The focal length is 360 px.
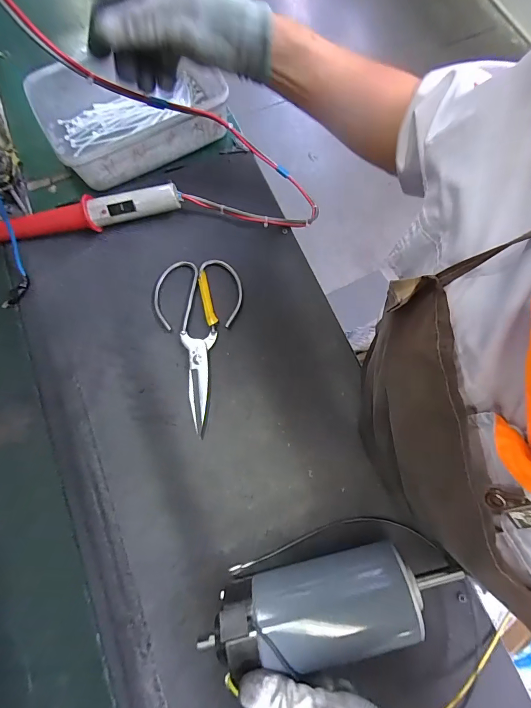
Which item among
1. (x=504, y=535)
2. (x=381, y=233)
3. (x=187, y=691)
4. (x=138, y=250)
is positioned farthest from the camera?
(x=381, y=233)

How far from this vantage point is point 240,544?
376mm

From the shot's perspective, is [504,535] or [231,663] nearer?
[504,535]

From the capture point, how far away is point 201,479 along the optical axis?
0.390 metres

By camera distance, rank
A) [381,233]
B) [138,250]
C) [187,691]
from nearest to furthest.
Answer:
[187,691] < [138,250] < [381,233]

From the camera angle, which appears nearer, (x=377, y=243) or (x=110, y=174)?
(x=110, y=174)

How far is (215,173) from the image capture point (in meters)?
0.482

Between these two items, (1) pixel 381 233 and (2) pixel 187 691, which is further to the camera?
(1) pixel 381 233

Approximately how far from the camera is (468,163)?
19.5cm

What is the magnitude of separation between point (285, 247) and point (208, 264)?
10.0 cm

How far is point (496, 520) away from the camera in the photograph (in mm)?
200

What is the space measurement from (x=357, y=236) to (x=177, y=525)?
45.73 inches

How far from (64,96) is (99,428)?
0.457 m

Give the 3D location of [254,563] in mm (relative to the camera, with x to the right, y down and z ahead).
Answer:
(-10, 206, 369)

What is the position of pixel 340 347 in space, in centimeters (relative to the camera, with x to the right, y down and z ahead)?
(8.8, -0.8, 41.5)

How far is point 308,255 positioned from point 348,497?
41.25 inches

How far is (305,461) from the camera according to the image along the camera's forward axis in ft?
1.285

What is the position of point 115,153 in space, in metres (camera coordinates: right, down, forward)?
(-0.183, -0.247, 0.429)

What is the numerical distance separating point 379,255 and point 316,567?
3.843 feet

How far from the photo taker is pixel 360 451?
385 millimetres

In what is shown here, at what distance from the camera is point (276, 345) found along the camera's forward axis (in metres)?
0.423

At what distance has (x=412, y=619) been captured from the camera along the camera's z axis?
0.992ft

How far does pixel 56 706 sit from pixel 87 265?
17.45 inches
